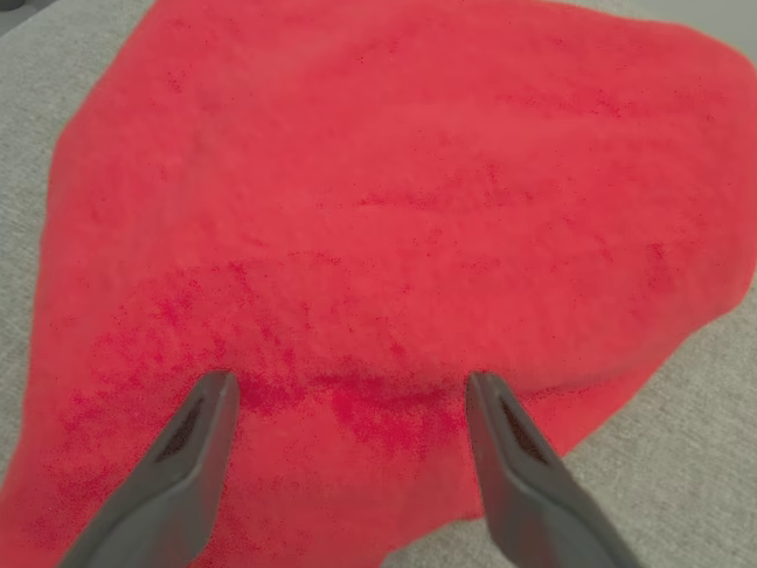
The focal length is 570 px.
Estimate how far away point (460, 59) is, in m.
0.13
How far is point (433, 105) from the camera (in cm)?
12.3
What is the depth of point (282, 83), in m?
0.12
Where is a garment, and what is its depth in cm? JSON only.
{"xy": [391, 205], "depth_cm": 11.3}
